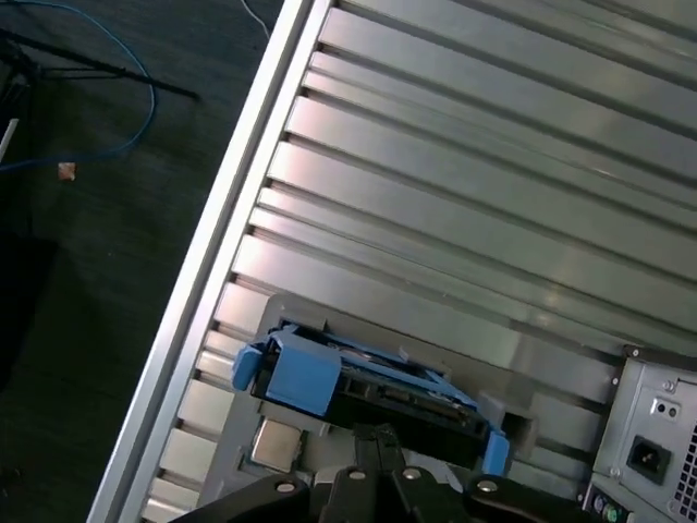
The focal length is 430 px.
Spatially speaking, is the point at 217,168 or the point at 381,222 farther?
the point at 217,168

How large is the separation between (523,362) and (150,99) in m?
1.18

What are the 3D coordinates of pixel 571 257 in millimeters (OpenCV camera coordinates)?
(178, -7, 343)

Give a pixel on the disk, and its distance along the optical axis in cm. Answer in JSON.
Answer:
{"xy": [370, 386], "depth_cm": 18.1}

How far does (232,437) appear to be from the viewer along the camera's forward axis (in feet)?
1.05

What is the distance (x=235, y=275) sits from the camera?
33.9cm

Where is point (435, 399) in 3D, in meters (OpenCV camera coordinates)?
(0.039, 0.059, 0.192)

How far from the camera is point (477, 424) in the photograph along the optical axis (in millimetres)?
182

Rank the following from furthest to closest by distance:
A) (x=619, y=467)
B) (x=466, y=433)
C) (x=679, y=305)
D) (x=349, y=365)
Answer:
(x=679, y=305) > (x=619, y=467) > (x=349, y=365) > (x=466, y=433)

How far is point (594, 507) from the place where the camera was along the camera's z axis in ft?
1.02

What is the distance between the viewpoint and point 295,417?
1.032ft

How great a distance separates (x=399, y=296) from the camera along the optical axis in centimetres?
33.7

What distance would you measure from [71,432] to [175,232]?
0.57 metres

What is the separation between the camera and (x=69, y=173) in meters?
1.13

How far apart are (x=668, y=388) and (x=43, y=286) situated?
4.248 feet

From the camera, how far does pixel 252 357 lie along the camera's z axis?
171 millimetres

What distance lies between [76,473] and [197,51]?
3.785 ft

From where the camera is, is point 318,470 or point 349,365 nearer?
point 349,365
